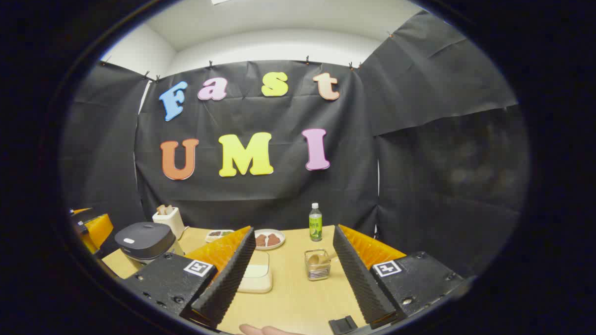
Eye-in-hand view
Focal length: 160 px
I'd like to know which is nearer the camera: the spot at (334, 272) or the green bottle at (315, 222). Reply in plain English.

The spot at (334, 272) is in front.

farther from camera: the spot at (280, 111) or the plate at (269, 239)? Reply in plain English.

The spot at (280, 111) is the farther one.

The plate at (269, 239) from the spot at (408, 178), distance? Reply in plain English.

Straight line: 884 millimeters.

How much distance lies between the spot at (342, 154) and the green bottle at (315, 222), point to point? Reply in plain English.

roughly 583 millimeters

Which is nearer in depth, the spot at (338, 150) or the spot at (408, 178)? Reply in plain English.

Going with the spot at (408, 178).

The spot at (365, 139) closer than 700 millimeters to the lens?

no

